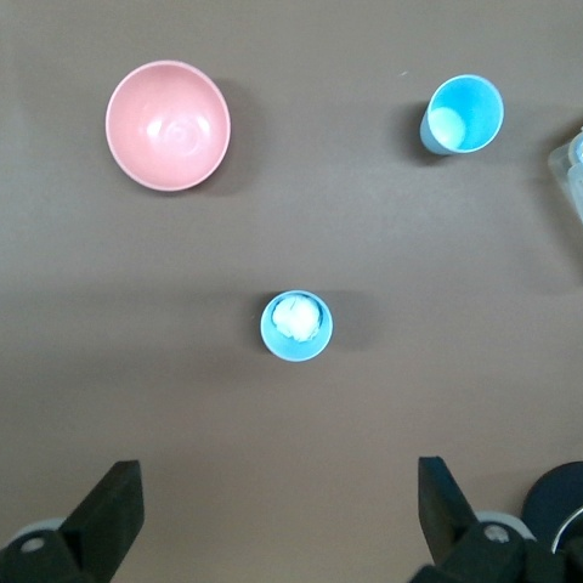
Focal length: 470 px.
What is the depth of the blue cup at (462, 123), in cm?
50.7
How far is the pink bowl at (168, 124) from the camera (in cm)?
49.6
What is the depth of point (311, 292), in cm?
58.0
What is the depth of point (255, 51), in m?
0.54
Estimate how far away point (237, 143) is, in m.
0.56
